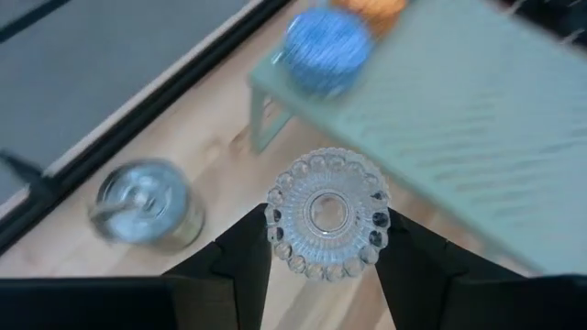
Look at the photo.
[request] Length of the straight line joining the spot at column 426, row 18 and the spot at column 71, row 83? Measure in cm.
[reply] around 150.3 centimeters
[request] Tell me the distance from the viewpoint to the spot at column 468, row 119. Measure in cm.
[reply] around 26.5 centimeters
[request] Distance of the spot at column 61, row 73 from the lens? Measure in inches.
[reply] around 51.0 inches
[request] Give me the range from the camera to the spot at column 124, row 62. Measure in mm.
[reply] around 1361 millimeters
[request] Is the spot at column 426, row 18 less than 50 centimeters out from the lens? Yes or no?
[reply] yes
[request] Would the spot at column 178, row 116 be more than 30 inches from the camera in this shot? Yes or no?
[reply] no
